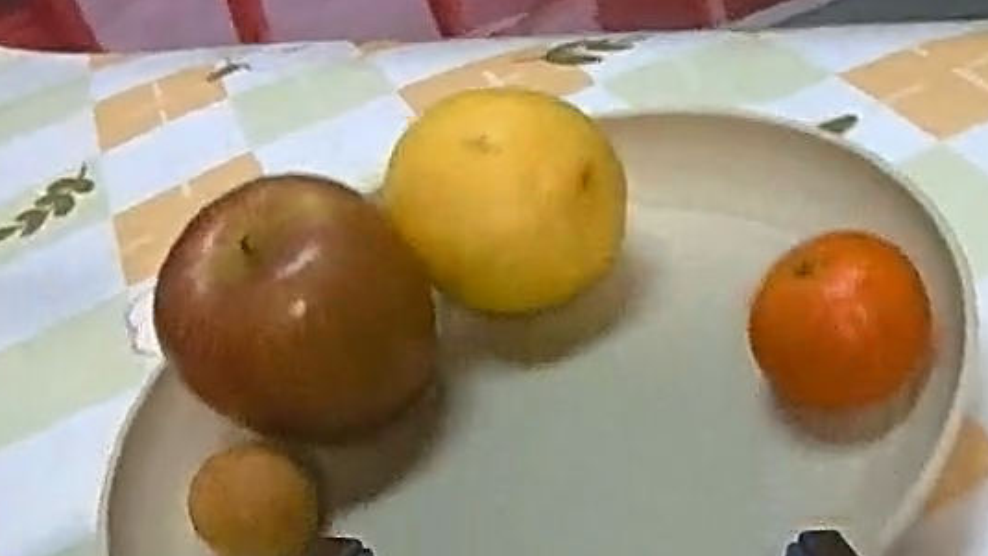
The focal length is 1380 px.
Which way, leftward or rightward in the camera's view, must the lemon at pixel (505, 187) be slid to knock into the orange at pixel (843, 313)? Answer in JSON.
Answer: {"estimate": "rightward"}
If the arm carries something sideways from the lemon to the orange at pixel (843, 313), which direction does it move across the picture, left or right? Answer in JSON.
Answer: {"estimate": "right"}
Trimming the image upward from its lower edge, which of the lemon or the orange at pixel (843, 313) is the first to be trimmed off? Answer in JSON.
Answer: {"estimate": "the orange"}
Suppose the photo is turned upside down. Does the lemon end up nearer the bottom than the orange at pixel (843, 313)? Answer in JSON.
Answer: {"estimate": "yes"}
